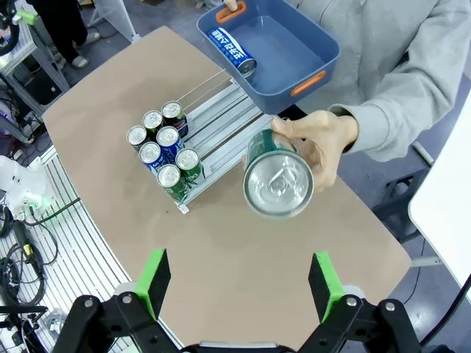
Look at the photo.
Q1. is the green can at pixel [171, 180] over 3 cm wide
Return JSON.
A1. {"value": true}

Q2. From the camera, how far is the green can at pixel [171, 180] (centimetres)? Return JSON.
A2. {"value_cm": 54.7}

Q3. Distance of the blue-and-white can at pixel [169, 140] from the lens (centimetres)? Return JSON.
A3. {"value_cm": 57.4}

